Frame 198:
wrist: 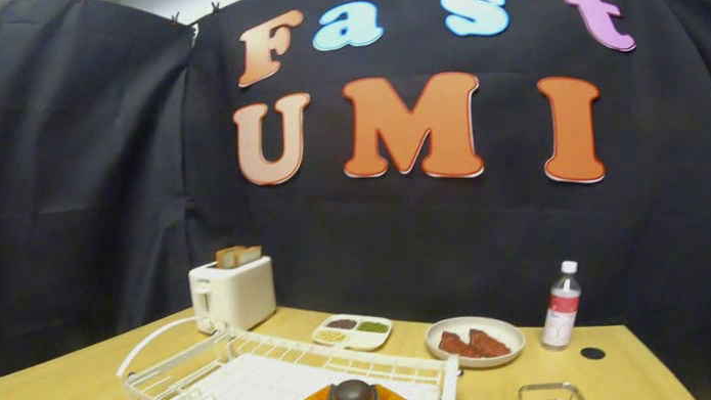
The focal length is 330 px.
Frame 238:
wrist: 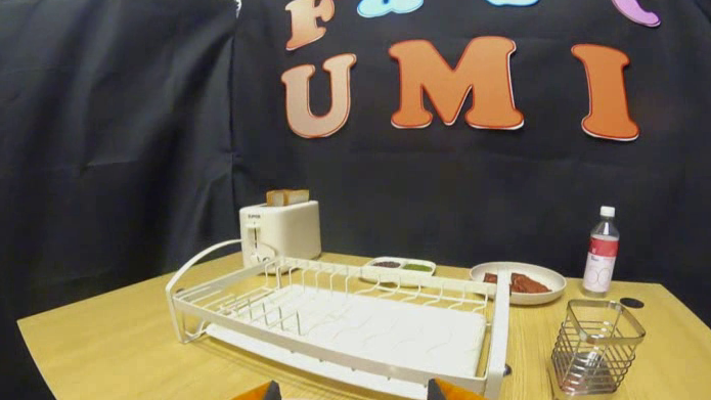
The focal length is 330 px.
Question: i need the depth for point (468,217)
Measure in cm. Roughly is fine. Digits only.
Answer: 79

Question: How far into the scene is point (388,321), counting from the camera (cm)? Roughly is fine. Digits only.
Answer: 44

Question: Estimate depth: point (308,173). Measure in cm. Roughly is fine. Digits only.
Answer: 100

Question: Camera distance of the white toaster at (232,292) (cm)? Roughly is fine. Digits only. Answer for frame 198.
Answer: 59

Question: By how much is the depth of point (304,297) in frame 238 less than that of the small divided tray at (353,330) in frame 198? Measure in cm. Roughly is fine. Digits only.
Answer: 11

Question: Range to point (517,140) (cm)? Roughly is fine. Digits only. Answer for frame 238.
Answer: 72

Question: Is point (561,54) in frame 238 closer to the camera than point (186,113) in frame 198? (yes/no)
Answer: yes

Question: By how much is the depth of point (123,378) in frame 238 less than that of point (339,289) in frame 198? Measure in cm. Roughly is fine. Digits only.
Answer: 59

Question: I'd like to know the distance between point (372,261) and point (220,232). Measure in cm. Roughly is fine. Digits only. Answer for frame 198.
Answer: 51

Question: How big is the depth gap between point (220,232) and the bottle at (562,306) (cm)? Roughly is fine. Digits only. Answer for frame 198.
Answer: 50

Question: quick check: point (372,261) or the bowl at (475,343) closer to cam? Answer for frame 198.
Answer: bowl at (475,343)

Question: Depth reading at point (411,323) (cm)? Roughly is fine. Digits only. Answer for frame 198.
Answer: 70

